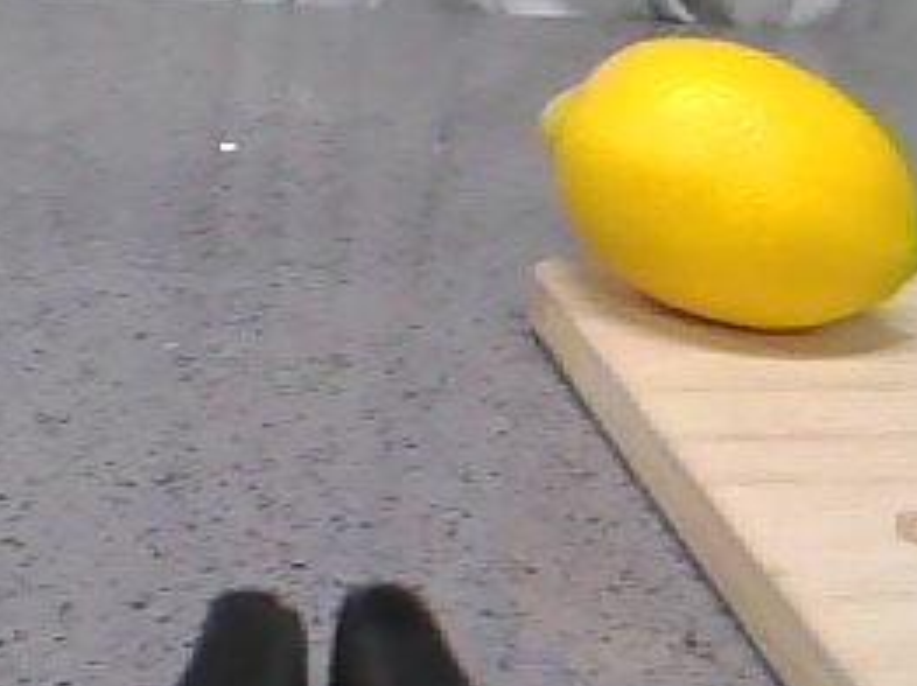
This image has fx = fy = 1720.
Scanning the photo from its left edge to its right, does the centre come after or before the lemon? -> before
For someone behind the camera facing the same way, is the lemon on their left-hand side? -> no
